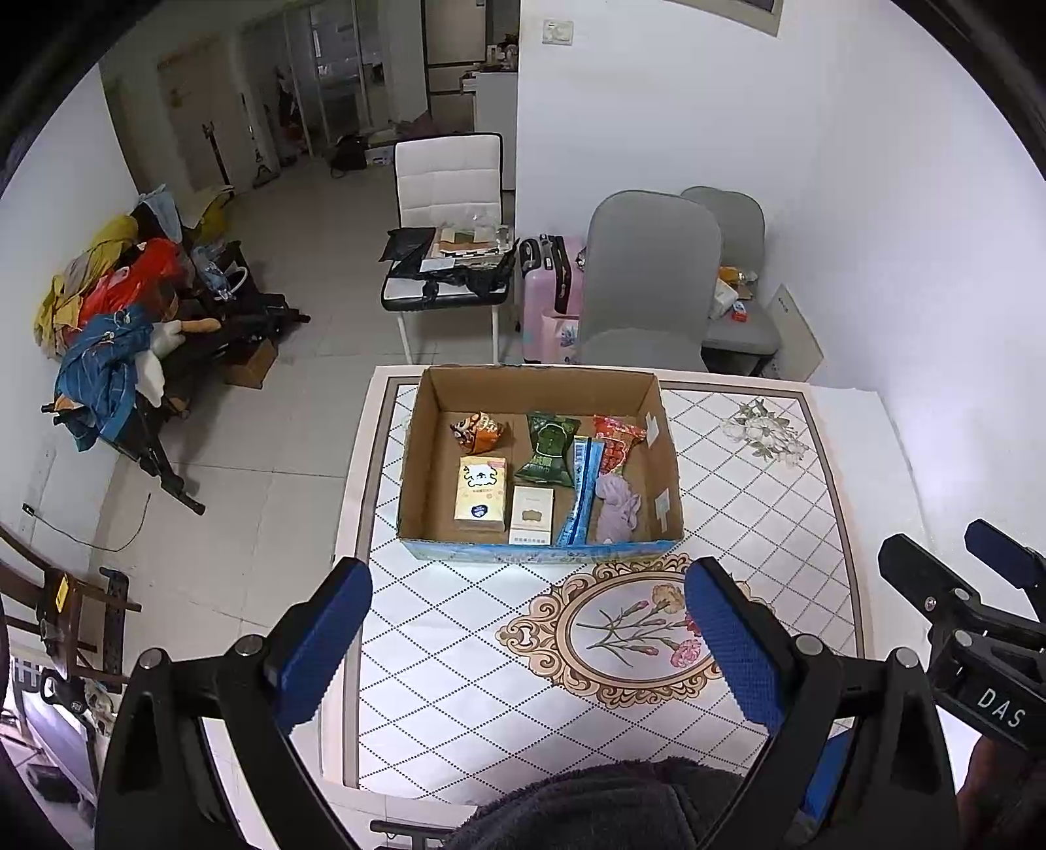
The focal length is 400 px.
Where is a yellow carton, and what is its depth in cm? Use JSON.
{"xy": [482, 494], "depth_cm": 51.8}
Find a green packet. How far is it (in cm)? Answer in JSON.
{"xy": [548, 448], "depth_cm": 55.9}
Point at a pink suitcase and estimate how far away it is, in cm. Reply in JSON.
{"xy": [553, 295], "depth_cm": 124.3}
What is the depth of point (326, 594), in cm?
8.7
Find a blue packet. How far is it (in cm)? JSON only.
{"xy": [580, 491], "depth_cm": 53.2}
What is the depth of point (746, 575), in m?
0.519
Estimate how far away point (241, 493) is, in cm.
130.3
